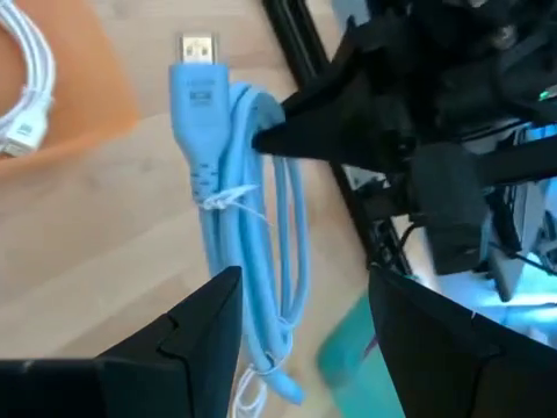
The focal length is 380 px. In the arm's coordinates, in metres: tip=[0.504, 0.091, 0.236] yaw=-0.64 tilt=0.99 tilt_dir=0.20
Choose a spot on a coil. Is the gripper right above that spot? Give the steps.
Coil: at (243, 221)
Going straight down, the gripper lands at: (49, 314)
Error right in the picture ≈ 0.002 m
Error up in the picture ≈ 0.024 m
Picture right, in the arm's axes = (cos(yaw), sin(yaw)) = (cos(-0.64), sin(-0.64)) = (0.802, -0.597)
Picture up, in the arm's axes = (-sin(yaw), cos(yaw)) = (0.597, 0.802)
Move = error right * picture right + error up * picture up = 0.002 * (0.802, -0.597) + 0.024 * (0.597, 0.802) = (0.016, 0.018) m
New position = tip + move = (0.504, 0.091) + (0.016, 0.018) = (0.520, 0.109) m
Length of the move = sqrt(0.016^2 + 0.018^2) = 0.024 m
Lined up (within 0.02 m)? 0.024 >= 0.02, so no
